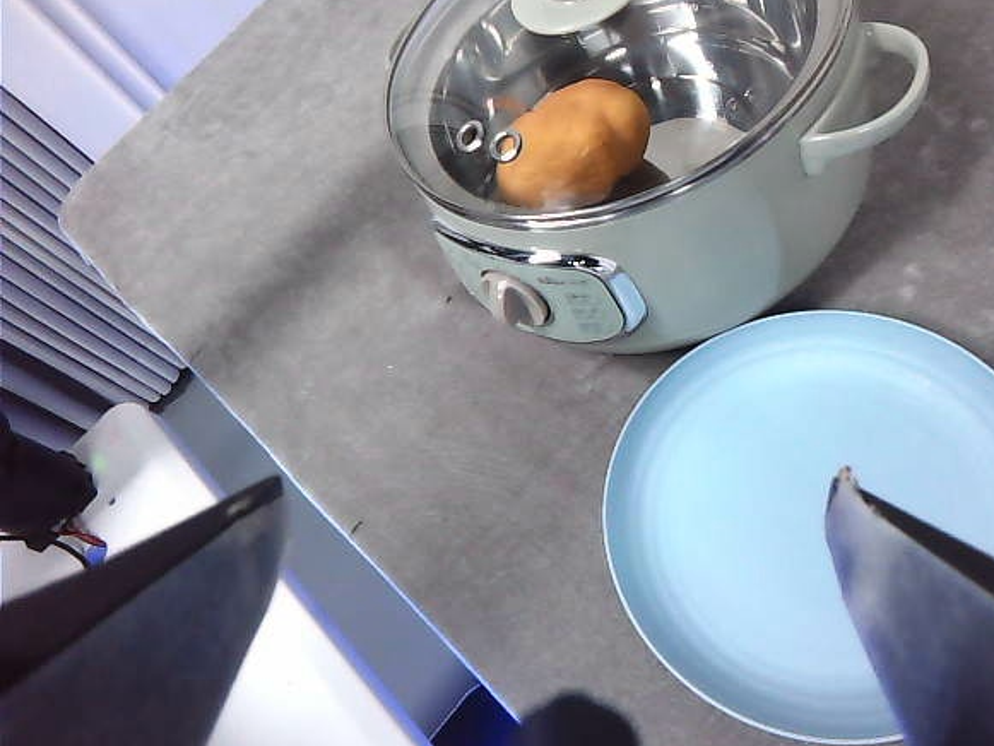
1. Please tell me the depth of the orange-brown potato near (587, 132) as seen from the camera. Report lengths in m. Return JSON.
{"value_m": 0.406}
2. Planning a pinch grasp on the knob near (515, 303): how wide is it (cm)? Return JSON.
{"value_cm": 3.8}
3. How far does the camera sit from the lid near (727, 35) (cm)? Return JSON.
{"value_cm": 44.8}
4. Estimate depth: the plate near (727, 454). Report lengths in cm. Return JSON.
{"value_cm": 39.9}
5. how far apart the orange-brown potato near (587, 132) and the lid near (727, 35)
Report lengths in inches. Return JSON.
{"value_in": 4.5}
